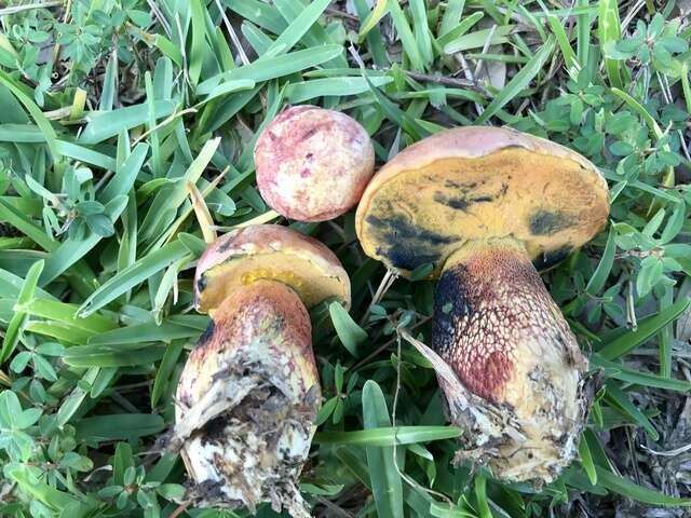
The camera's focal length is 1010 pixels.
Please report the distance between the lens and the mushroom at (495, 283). Roughly 36.8 centimetres.
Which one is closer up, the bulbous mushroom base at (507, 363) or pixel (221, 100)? The bulbous mushroom base at (507, 363).
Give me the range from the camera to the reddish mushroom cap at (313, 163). 35.8 centimetres.
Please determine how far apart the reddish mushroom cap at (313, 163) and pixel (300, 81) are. Straight line: 7.9 centimetres.
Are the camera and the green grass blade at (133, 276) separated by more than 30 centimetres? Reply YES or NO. YES
